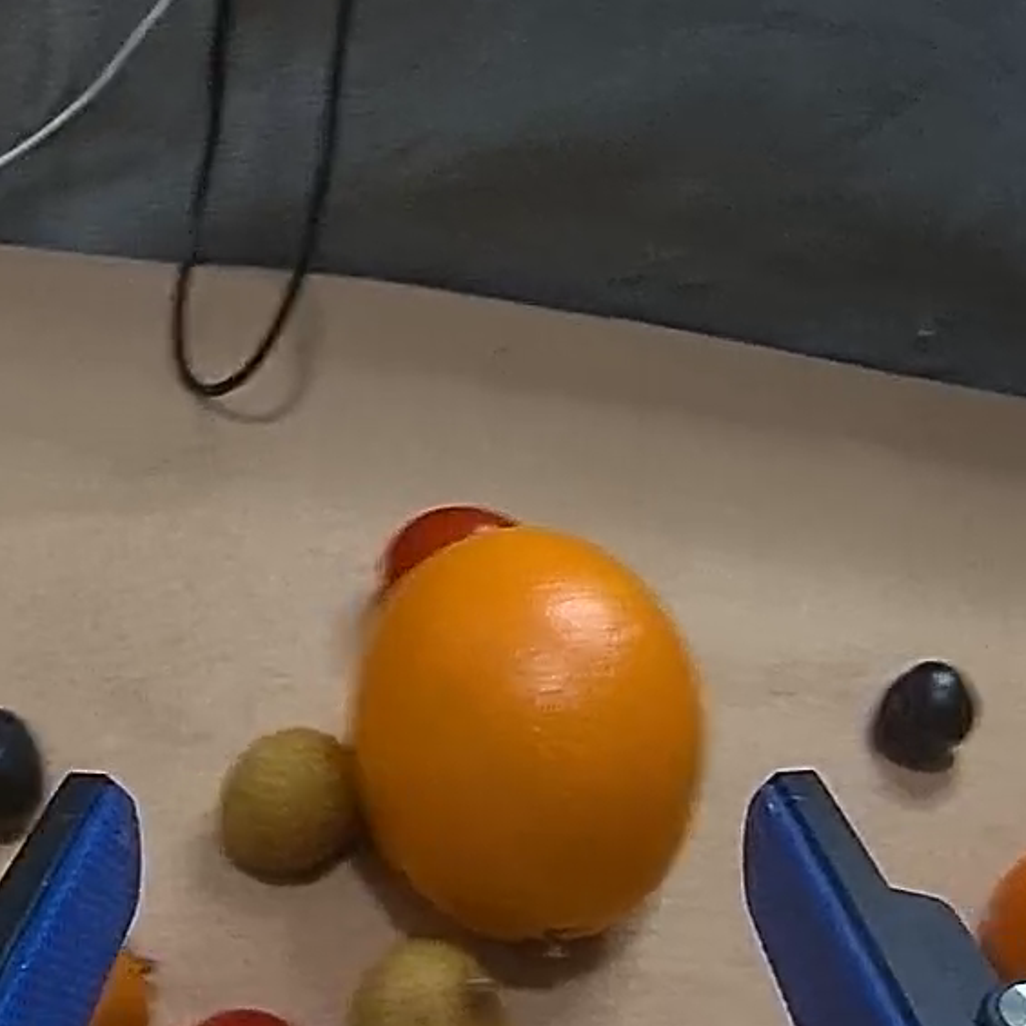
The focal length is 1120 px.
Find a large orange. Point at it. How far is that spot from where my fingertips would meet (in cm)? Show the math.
Where the fingertips would meet: at (444, 791), depth ~ 13.1 cm
Large orange: at (531, 732), depth ~ 17.1 cm
Forward = object depth - fingertip depth = 17.1 - 13.1 = 4.0 cm
Right of the fingertips ~ 1.3 cm
Down from the fingertips ~ 0.1 cm
Total distance = sqrt(forward**2 + right**2 + down**2) = sqrt(4.0**2 + 1.3**2 + 0.1**2) = 4.2 cm
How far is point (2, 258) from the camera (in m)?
0.331
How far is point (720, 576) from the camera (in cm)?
27.6
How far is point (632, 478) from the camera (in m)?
0.298
